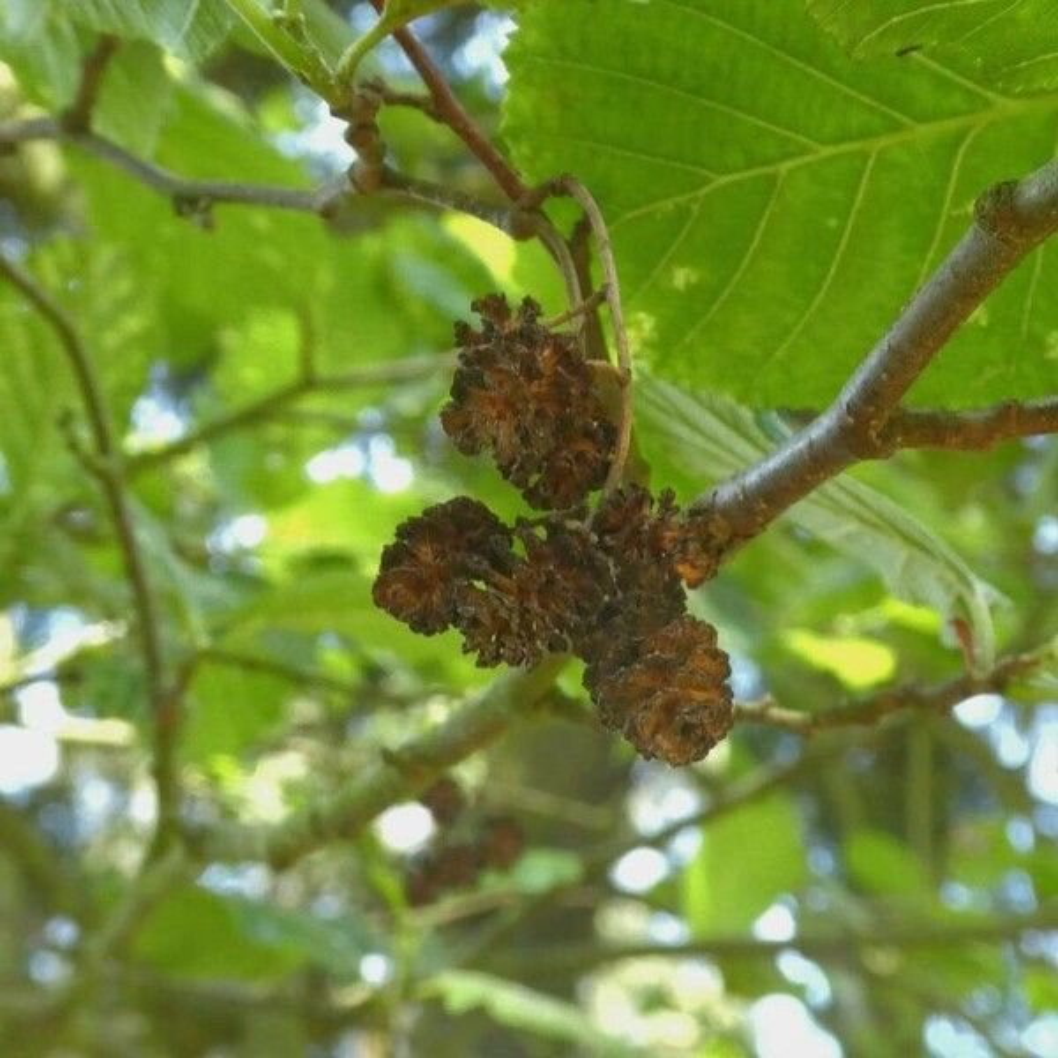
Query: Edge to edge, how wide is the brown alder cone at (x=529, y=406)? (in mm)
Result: 11 millimeters or so.
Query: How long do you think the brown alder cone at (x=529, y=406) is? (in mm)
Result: Looks like 16 millimeters.
